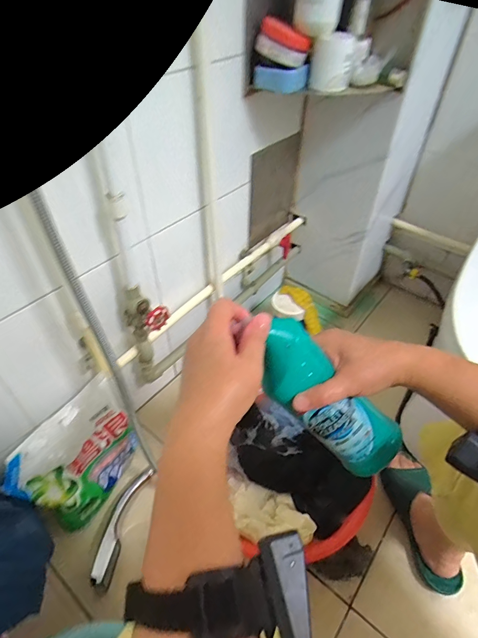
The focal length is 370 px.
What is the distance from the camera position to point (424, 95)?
924 millimetres

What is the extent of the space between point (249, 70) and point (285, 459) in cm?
75.8

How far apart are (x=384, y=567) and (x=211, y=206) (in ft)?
2.61

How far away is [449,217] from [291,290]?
1.671 feet

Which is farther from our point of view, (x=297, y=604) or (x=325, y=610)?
(x=325, y=610)

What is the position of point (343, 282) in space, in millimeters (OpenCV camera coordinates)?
(326, -114, 1169)

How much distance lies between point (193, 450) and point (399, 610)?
0.71m

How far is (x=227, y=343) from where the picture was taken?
12.38 inches

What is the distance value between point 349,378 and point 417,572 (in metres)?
0.61

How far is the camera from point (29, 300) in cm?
57.6

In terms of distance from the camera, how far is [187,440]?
262mm

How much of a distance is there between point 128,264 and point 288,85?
0.43 m

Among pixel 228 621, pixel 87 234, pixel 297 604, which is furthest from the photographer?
pixel 87 234

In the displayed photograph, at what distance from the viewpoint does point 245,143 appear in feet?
2.57

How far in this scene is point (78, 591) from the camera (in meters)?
0.71

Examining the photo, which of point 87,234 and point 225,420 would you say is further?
point 87,234

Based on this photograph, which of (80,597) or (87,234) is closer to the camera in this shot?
(87,234)

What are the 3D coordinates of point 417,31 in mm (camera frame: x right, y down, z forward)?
(300, -482, 626)

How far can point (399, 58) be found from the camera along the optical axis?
0.69 m

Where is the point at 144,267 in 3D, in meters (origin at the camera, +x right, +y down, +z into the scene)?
(-0.187, -0.103, 0.741)

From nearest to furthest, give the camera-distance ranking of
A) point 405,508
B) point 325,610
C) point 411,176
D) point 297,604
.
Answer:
point 297,604, point 325,610, point 405,508, point 411,176

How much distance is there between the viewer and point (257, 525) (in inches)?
26.39

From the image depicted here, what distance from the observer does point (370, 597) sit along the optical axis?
27.86 inches
